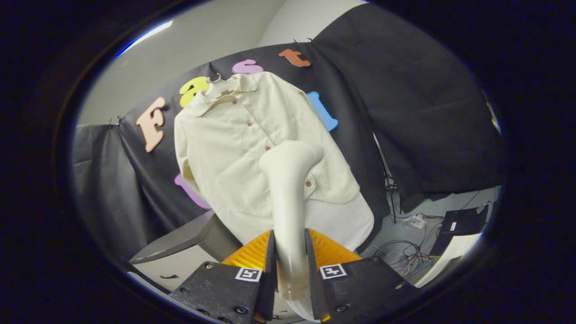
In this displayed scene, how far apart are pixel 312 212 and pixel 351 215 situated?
131 mm

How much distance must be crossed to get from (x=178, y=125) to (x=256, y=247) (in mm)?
467

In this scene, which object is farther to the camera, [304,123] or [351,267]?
[304,123]

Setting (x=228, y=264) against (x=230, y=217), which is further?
(x=230, y=217)

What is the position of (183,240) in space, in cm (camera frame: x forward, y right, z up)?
(21.1, -22.7, -17.5)

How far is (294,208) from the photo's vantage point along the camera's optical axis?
13.7 centimetres

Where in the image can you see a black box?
(463, 222)

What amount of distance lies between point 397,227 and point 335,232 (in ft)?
4.077

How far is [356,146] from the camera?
32.33 inches

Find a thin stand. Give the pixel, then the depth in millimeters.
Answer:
(387, 177), 1056 millimeters

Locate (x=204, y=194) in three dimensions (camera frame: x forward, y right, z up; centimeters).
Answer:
(33.4, -22.9, -8.0)

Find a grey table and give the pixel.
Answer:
(180, 238)

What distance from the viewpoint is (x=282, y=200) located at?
0.462 ft

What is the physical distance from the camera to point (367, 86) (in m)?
0.778

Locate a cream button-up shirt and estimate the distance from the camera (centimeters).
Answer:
(234, 148), 36.7 centimeters

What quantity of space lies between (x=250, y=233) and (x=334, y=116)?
82.7 centimetres

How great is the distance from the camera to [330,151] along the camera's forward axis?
1.364ft

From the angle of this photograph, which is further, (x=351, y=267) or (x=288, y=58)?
(x=288, y=58)

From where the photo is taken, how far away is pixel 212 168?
34.4 cm

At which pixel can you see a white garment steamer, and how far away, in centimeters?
[290,180], 15.2 centimeters

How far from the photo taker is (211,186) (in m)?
0.335

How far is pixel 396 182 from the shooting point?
1.024 m
